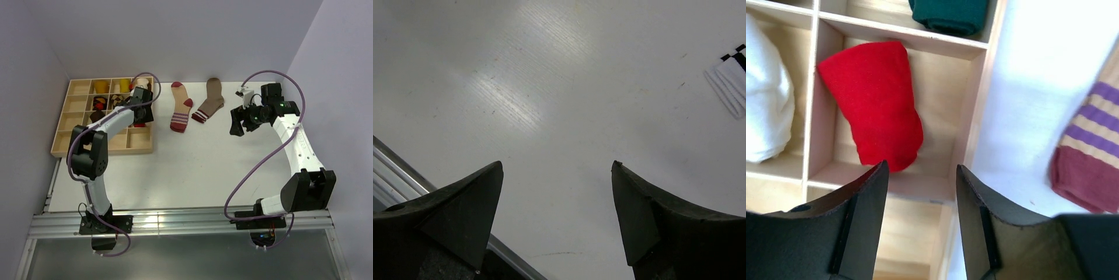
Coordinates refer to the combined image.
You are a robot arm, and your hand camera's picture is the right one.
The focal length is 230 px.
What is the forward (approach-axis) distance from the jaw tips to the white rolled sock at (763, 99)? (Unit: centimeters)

4.5 centimeters in the pointing direction.

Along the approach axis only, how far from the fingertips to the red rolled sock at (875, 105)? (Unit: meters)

Still 0.038 meters.

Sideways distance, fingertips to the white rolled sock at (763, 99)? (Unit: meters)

For the white rolled sock at (763, 99): 0.116 meters left.

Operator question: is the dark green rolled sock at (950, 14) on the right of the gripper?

Yes.

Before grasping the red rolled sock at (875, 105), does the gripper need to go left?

Yes.

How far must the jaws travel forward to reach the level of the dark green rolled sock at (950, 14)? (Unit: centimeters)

Still 6.6 centimeters.

